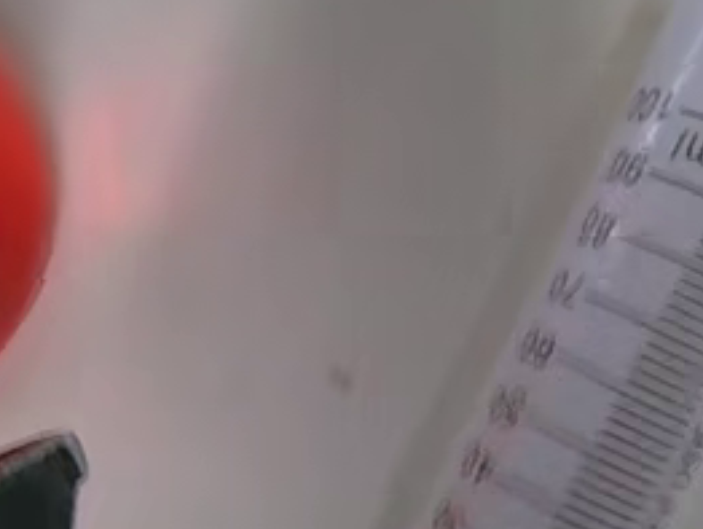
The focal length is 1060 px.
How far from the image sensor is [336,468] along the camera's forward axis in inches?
6.66

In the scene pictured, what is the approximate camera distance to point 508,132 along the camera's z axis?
0.565 ft

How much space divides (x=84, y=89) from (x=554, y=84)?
0.08 metres

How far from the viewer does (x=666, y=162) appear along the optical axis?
0.16 metres

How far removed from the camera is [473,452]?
16.1 centimetres

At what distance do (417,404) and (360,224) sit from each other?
3.1cm

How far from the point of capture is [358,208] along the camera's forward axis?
0.18m

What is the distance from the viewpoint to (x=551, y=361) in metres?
0.16

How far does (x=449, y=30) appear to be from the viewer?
0.18 m

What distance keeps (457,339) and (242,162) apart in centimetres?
4.8

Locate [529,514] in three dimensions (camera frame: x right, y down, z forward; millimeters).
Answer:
(26, 37, 155)

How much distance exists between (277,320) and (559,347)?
0.152ft

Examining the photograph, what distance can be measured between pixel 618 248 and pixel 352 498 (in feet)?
0.18

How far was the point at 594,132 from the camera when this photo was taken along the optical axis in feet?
0.55

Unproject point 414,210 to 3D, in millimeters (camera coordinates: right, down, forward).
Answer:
(10, -8, 174)

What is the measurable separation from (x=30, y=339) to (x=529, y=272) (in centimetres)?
8.7

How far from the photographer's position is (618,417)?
0.16 metres

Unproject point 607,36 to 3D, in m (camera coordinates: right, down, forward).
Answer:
(0.040, -0.035, 0.171)
